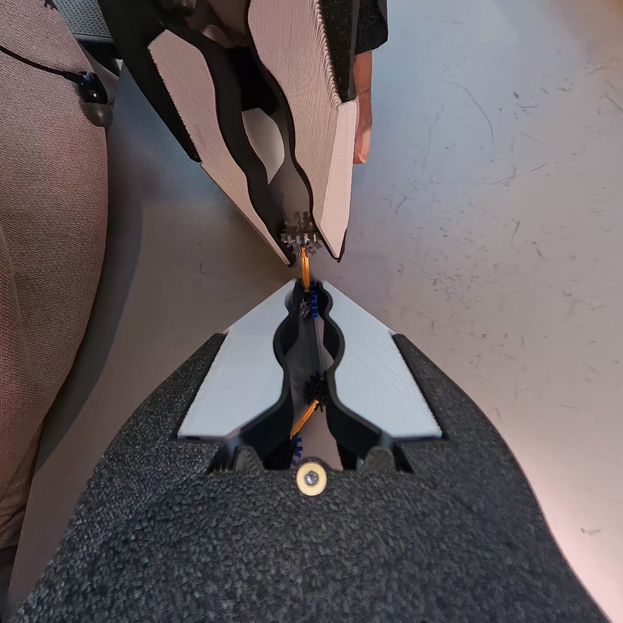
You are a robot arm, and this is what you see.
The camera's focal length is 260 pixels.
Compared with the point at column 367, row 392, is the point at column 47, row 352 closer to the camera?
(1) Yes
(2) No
2
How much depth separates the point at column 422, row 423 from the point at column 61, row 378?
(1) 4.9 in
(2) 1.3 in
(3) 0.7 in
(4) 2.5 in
4
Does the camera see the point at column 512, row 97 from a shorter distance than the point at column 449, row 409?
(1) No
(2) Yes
1
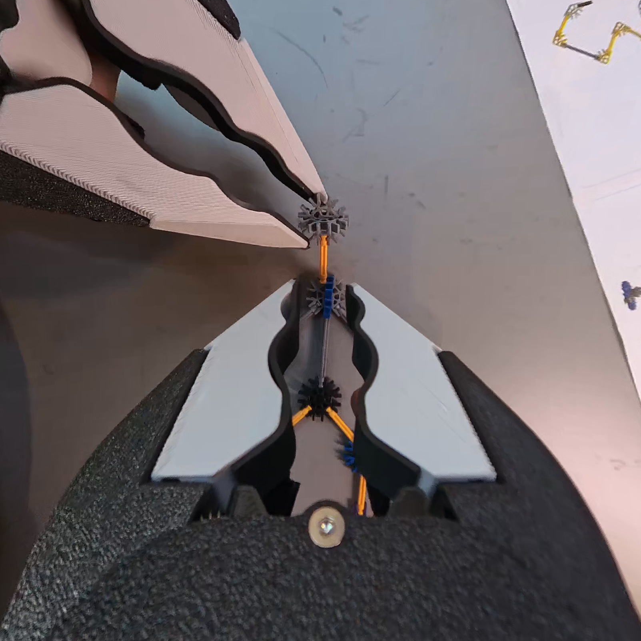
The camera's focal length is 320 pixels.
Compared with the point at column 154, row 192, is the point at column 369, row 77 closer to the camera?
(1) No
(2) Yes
1
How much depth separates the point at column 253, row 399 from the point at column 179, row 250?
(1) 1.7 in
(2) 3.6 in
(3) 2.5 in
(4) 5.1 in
2
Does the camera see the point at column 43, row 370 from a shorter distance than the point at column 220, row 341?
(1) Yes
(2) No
2
